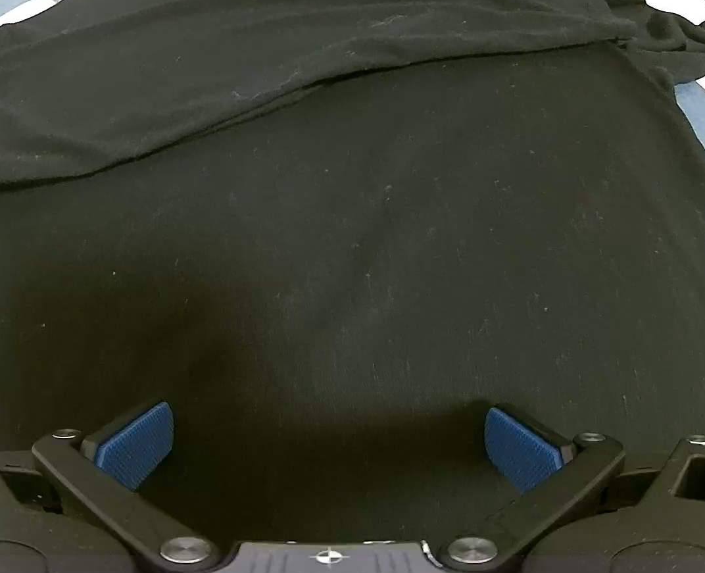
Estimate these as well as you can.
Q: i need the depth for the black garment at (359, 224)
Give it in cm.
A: 13.6
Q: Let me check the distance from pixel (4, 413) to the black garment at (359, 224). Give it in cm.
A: 11.4
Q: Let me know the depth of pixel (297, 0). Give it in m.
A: 0.177
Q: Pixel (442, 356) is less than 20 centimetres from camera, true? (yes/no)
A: Yes.
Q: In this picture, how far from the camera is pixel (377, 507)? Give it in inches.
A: 4.3
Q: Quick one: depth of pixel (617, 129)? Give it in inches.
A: 6.3
